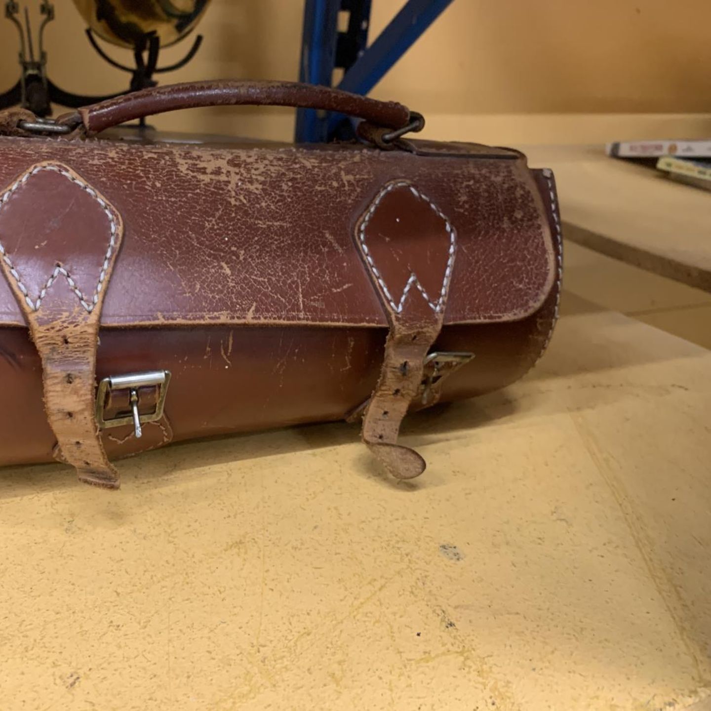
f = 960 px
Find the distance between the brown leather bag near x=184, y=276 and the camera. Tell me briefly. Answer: Close to 444 millimetres.
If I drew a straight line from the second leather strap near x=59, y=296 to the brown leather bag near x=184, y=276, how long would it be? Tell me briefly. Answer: Just about 59 millimetres.
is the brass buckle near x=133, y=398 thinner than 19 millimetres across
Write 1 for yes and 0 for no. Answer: 0
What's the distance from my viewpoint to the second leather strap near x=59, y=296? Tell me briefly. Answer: 421 millimetres from the camera.
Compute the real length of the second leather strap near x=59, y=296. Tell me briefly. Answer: Estimated 143 millimetres.
